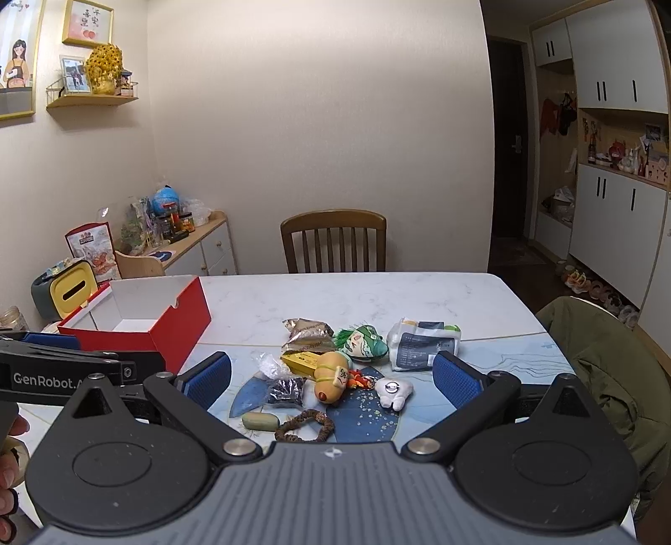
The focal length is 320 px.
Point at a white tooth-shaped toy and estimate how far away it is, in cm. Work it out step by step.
Pixel: (392, 390)
Endpoints: (375, 389), (407, 397)
Size in the image = sqrt((407 - 375)^2 + (397 - 389)^2) = 33 px
True size: about 4.6 cm
Depth = focal length * true size / size in the image = 320 * 4.6 / 33 = 44.6 cm
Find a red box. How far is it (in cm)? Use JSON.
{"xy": [162, 322], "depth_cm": 47.0}
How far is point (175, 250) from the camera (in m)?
1.042
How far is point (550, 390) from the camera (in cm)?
7.0
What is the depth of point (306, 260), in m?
1.415
